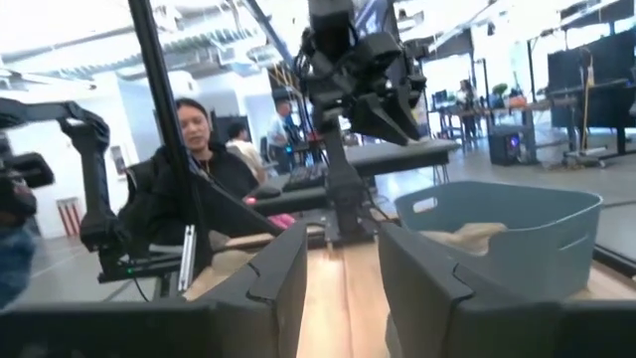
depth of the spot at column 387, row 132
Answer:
41 centimeters
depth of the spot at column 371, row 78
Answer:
42 centimeters
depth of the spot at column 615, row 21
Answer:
408 centimeters
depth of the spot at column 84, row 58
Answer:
417 centimeters
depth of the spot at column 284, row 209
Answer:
105 centimeters
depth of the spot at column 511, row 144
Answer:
402 centimeters
